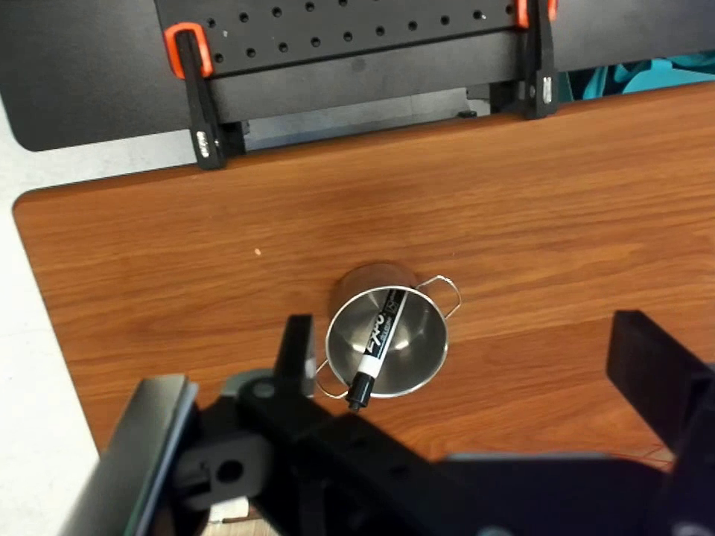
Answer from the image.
Prompt: Let me check the distance from the point at (664, 89) to the silver pot @ (425, 342). [cm] Round it.
Response: 29

Prompt: At which pixel can you see the marker, and how far away, in cm?
Response: (380, 334), 46cm

